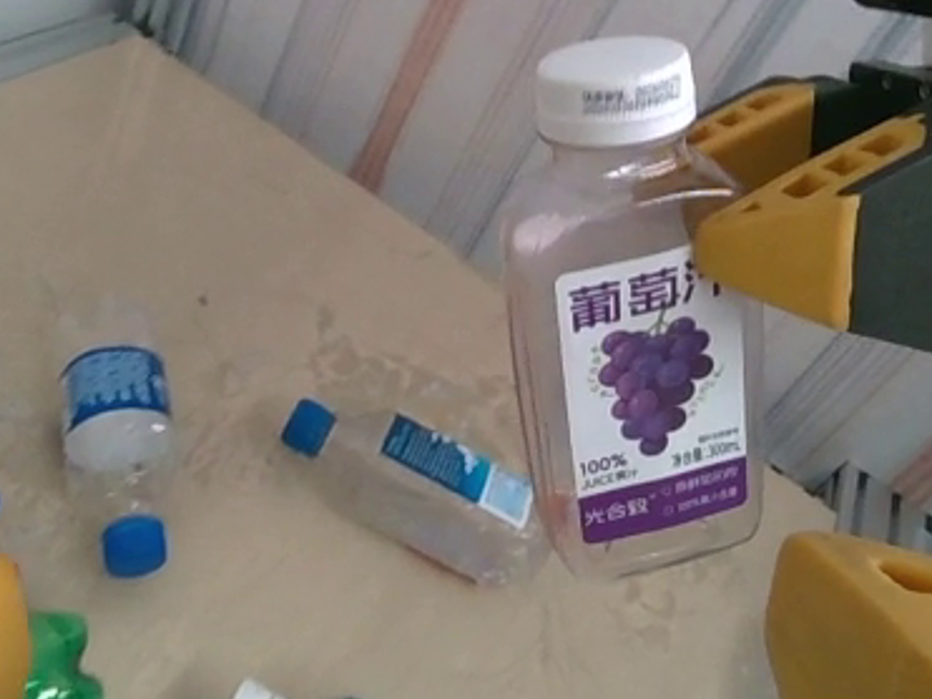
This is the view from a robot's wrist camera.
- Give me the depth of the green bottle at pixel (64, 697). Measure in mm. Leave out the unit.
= 389
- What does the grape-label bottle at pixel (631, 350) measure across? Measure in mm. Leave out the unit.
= 57
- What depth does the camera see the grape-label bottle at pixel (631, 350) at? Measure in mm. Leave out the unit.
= 265
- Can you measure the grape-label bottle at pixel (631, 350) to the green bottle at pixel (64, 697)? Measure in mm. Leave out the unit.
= 278
